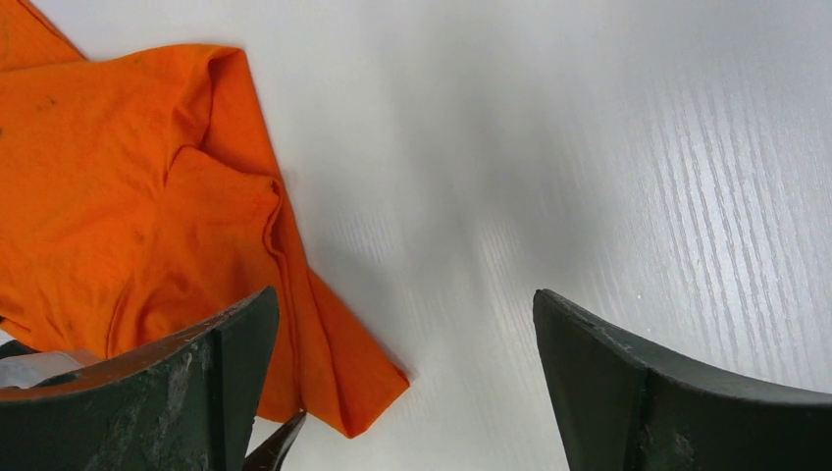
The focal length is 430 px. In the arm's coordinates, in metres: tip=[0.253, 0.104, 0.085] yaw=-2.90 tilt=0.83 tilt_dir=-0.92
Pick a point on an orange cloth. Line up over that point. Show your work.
Orange cloth: pixel (148, 230)
Spot straight below the gripper: (463, 263)
Error right in the picture ≈ -0.221 m
Error up in the picture ≈ 0.007 m
Picture right, in the arm's axes = (cos(yaw), sin(yaw)) = (cos(-2.90), sin(-2.90)) = (-0.971, -0.239)
Picture up, in the arm's axes = (-sin(yaw), cos(yaw)) = (0.239, -0.971)
Move = error right × picture right + error up × picture up = -0.221 × (-0.971, -0.239) + 0.007 × (0.239, -0.971) = (0.216, 0.046) m
New position = tip + move = (0.253, 0.104) + (0.216, 0.046) = (0.469, 0.150) m
Length of the move = √(0.216² + 0.046²) = 0.221 m
Lined up already (within 0.02 m)? 0.221 ≥ 0.02, so no
